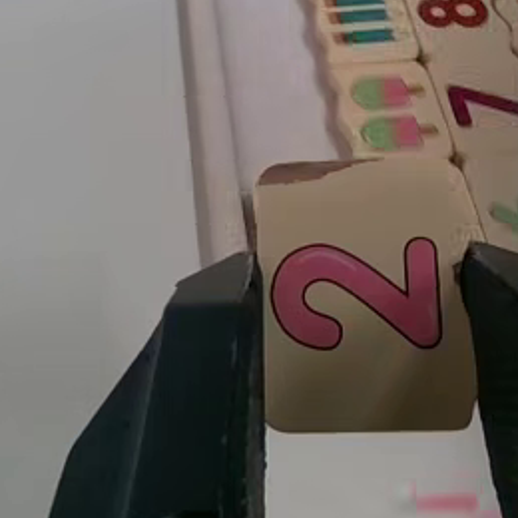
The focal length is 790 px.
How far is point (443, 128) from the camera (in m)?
0.214
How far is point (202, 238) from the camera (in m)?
0.196
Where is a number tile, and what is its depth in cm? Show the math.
Pixel: (361, 240)
Endpoints: (366, 161), (372, 432)
Apparent span = √((372 − 366)² + (432 − 161)²) = 271 px
True span ≈ 3.3 cm
Depth = focal length × true span / apparent span = 790 × 3.3 / 271 = 9.6 cm
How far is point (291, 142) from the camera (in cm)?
21.2
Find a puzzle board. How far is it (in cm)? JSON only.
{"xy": [393, 0], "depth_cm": 24.2}
